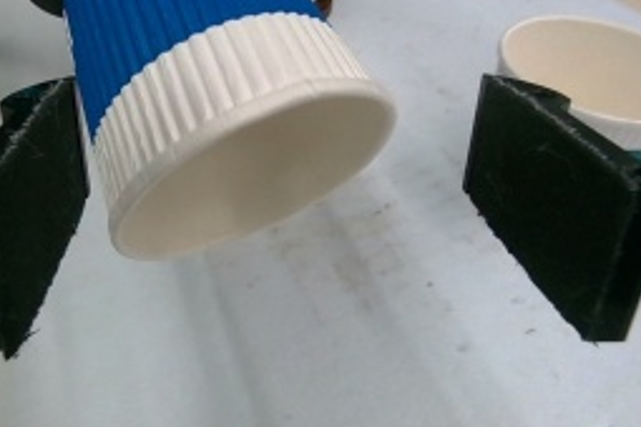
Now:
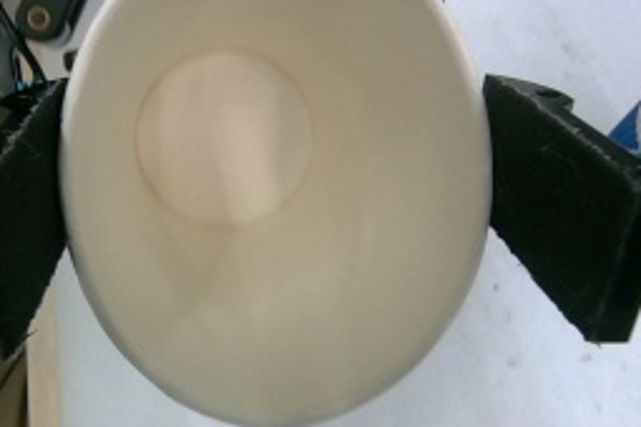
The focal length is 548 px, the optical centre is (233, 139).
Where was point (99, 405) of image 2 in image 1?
out of view
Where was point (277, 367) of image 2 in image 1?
[182, 205]
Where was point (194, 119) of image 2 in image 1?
hidden
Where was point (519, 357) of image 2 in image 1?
[468, 343]
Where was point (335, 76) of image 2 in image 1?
hidden
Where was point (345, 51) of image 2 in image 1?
out of view
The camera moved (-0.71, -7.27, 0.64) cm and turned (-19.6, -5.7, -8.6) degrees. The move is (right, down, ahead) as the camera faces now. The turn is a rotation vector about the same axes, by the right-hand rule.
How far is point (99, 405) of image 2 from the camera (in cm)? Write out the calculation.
Match in image 1: out of view, so can't triangulate
Estimated depth ~ 22.7 cm
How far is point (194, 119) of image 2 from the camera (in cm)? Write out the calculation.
Match in image 1: hidden, so can't triangulate
Estimated depth ~ 13.1 cm
